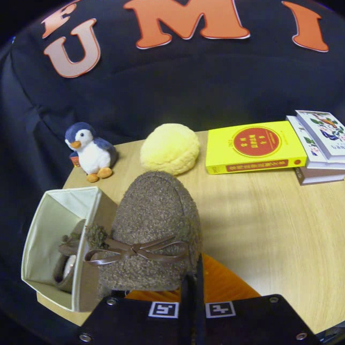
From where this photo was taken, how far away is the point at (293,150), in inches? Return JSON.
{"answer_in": 14.2}
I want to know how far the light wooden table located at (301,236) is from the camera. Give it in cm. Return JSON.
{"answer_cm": 27.1}
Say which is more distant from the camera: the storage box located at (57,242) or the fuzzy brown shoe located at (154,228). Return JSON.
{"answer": "storage box"}
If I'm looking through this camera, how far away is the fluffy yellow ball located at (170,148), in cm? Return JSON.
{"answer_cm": 42.5}
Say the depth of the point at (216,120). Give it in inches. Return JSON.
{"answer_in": 24.9}
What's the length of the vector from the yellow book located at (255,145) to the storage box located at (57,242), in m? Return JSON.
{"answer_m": 0.584}
